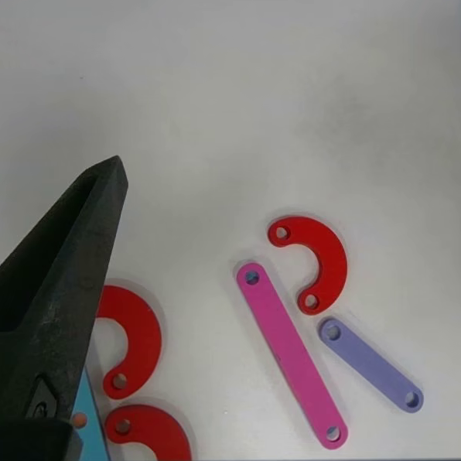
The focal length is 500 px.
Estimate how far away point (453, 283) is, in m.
0.365
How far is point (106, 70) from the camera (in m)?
0.352
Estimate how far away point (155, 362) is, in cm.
31.1
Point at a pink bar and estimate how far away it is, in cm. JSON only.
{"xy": [301, 373], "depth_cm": 32.2}
